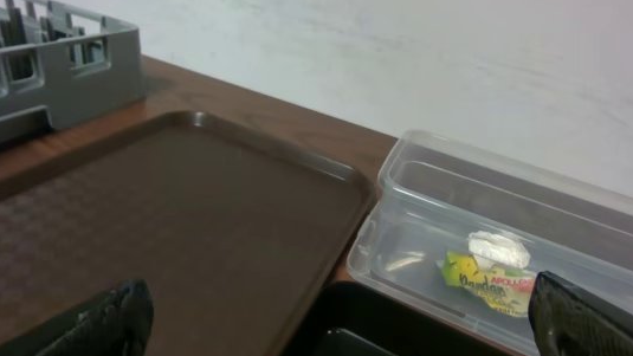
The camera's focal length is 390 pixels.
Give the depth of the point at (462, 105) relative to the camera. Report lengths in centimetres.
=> 55.1
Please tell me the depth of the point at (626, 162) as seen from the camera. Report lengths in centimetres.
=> 49.7
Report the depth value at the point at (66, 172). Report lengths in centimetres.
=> 39.6
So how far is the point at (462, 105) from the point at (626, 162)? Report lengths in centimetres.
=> 22.9
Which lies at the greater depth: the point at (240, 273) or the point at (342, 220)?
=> point at (342, 220)
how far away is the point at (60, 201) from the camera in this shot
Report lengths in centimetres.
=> 35.8
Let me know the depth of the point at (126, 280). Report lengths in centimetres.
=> 29.7
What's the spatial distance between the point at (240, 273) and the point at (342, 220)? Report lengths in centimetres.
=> 12.7
